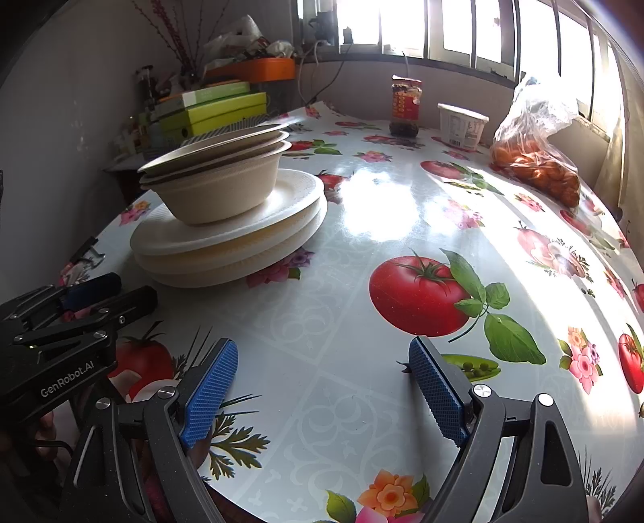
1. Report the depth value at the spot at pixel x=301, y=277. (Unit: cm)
16.2 cm
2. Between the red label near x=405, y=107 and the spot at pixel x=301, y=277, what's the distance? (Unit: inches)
18.4 in
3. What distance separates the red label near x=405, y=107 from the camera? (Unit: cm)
40.9 cm
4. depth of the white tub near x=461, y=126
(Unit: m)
0.383 m
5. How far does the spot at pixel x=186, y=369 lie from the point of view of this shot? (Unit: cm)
11.4 cm
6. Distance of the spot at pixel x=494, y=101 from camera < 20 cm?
No
